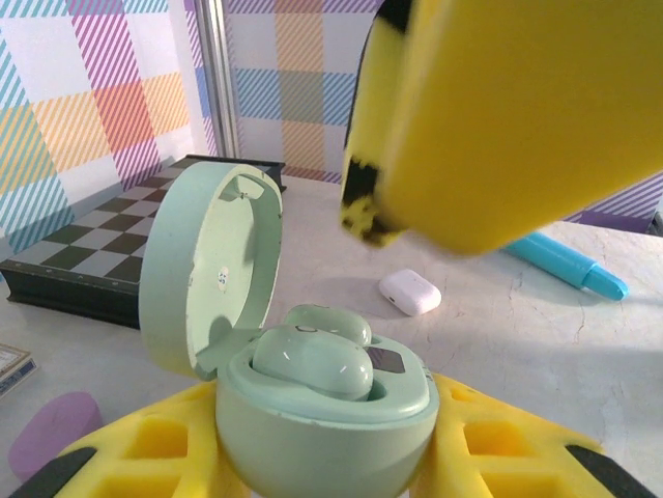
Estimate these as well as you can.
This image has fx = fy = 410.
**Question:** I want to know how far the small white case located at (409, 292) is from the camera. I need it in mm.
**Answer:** approx. 393 mm

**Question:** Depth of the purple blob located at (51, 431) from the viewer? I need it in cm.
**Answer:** approx. 26.5 cm

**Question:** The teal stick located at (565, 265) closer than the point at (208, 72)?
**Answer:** yes

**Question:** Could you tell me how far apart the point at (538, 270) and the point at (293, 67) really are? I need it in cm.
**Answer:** approx. 51.5 cm

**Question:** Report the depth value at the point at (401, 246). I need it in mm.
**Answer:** approx. 510 mm

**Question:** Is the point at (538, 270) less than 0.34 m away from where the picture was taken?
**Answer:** no

